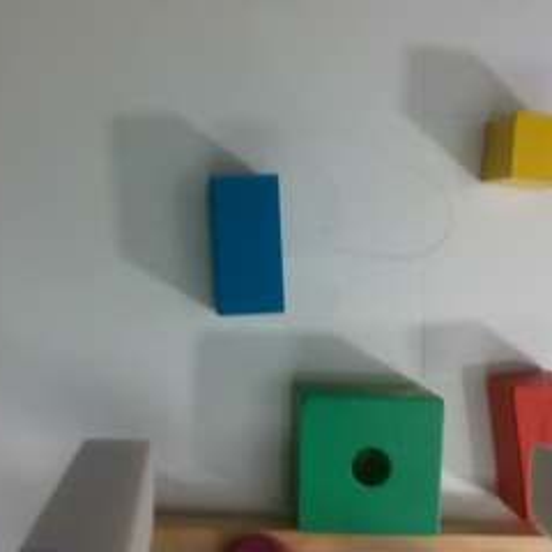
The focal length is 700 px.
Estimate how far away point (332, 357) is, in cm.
32.9
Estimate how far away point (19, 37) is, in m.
0.323
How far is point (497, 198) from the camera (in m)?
0.326
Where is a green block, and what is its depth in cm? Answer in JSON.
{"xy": [366, 456], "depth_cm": 32.8}
